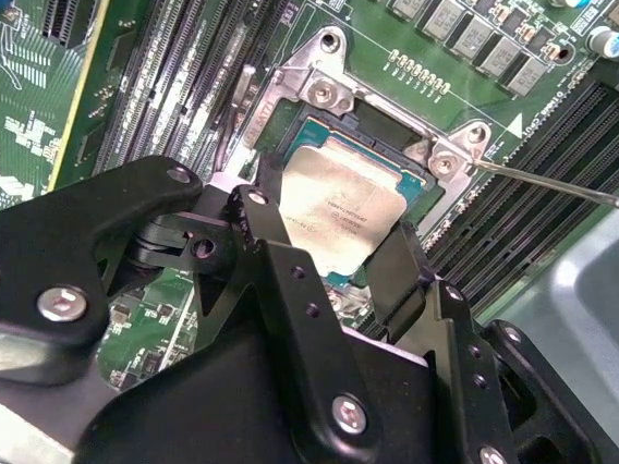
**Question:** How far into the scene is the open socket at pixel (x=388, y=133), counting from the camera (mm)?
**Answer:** The open socket at pixel (x=388, y=133) sits about 141 mm away.

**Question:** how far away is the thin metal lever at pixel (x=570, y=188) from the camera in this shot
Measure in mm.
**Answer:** Its depth is about 108 mm.

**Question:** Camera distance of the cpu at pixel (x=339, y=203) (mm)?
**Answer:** Around 143 mm.

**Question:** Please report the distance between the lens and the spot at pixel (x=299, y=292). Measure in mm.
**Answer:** Close to 80 mm.

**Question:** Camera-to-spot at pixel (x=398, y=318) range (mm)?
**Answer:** 127 mm.

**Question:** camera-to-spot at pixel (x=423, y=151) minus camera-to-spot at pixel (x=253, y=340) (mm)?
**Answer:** 67 mm behind.

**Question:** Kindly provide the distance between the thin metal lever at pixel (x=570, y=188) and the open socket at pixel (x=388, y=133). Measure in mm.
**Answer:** About 56 mm.

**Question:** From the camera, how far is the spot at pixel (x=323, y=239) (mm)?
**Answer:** That's 151 mm.

